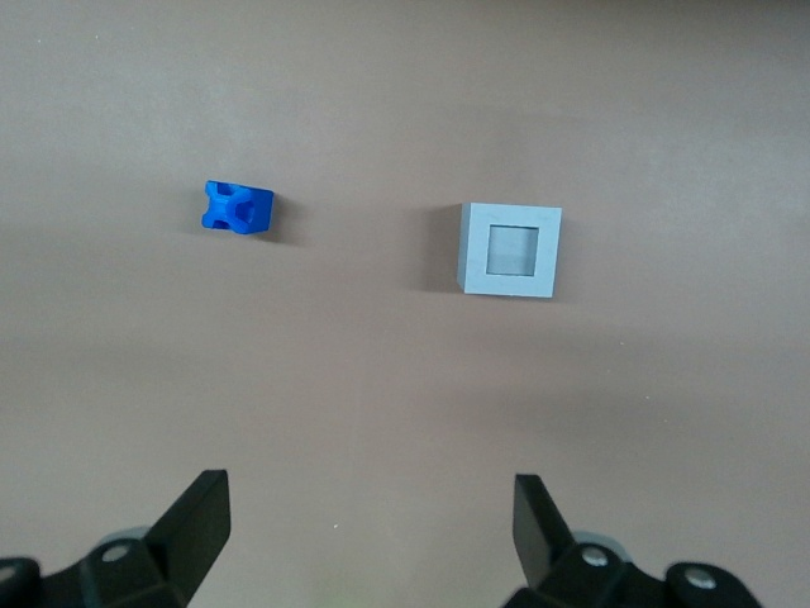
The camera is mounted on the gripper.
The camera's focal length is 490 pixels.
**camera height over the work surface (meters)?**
0.565 meters

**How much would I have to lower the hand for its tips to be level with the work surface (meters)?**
0.423 meters

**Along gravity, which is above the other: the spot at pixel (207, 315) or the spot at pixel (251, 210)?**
the spot at pixel (251, 210)

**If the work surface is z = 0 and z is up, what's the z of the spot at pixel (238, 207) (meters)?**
0.067 meters

